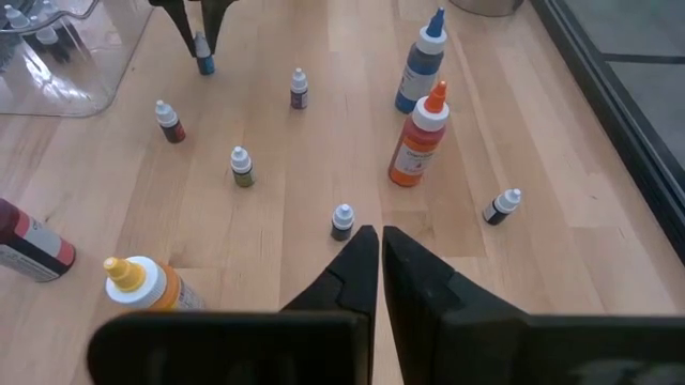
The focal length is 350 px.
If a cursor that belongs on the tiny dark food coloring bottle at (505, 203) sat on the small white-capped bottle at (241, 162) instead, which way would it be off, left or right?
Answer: left
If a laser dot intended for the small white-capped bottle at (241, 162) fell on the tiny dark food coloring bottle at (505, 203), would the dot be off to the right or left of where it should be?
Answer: right
